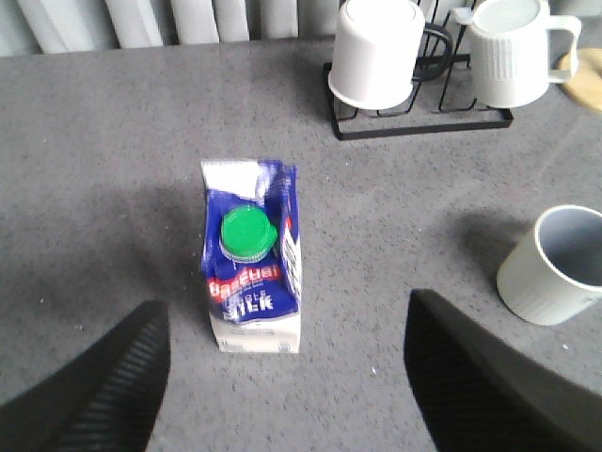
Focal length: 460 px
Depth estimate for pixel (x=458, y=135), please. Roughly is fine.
602 millimetres
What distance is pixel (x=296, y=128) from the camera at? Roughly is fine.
599 millimetres
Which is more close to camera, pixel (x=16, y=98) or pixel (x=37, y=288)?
pixel (x=37, y=288)
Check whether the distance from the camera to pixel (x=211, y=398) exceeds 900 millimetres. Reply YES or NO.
NO
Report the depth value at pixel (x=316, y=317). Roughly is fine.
462 millimetres
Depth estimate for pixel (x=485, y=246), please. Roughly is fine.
513 millimetres
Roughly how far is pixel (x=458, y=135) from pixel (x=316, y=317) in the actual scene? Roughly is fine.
311 millimetres
